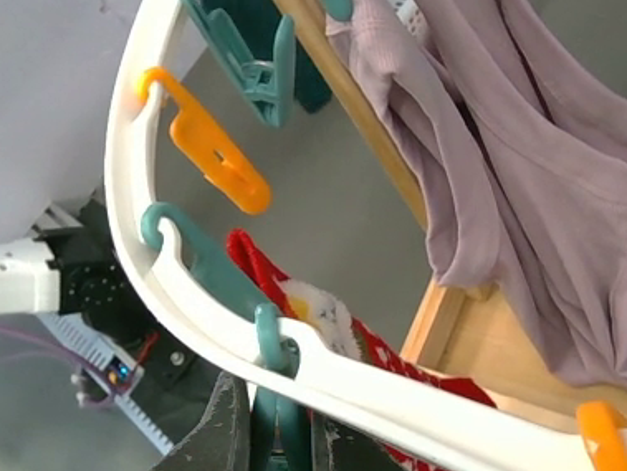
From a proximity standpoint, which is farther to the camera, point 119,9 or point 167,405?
point 119,9

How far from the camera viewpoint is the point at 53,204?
0.917 metres

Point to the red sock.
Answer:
[325,316]

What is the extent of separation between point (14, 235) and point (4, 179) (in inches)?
3.28

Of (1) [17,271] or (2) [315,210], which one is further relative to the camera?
(2) [315,210]

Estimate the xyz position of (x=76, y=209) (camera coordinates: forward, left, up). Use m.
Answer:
(0.922, 0.336, 0.037)

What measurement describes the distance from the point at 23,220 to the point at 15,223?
0.039 feet

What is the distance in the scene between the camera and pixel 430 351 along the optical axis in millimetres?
523

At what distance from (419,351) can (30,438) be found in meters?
0.483

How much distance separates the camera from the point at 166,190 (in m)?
0.828

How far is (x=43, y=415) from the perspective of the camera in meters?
0.730

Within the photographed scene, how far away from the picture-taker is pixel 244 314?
14.5 cm

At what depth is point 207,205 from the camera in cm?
78.0

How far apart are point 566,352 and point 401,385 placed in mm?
400

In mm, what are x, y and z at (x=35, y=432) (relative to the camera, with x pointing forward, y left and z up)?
(724, 321, -227)

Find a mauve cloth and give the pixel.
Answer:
[521,176]

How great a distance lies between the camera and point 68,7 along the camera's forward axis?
2.764ft

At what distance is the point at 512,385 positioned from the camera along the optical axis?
504 millimetres
